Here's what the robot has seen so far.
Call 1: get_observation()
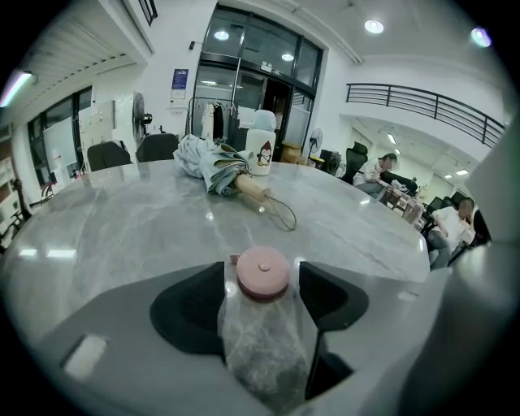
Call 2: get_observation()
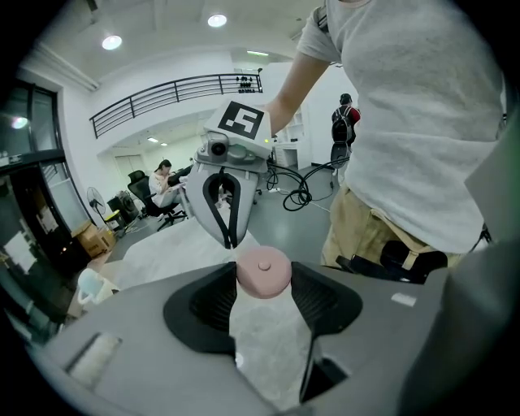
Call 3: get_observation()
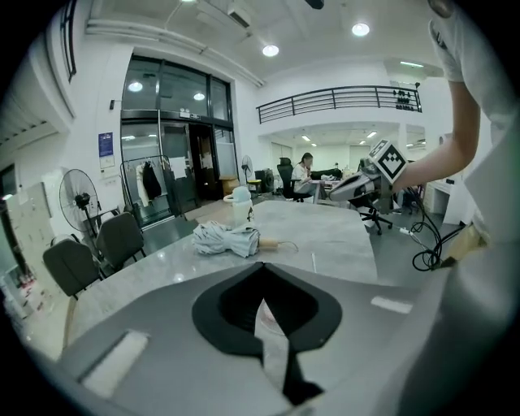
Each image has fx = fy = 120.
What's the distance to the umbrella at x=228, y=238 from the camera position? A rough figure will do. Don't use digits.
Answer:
Thirty-seven centimetres
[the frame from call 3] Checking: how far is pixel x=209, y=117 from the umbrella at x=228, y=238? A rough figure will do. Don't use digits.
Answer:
Four hundred sixteen centimetres
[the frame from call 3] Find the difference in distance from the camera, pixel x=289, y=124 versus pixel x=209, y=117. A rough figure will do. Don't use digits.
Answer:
Eighty-seven centimetres
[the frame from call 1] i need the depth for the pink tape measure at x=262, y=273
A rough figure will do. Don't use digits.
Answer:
Ten centimetres
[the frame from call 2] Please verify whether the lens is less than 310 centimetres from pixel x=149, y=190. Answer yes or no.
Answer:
Yes
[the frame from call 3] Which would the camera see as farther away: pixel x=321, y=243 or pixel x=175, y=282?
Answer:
Pixel x=321, y=243
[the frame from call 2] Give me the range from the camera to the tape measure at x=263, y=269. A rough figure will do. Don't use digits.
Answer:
Ten centimetres
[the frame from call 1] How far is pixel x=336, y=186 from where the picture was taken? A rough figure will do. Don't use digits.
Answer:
Forty-two centimetres
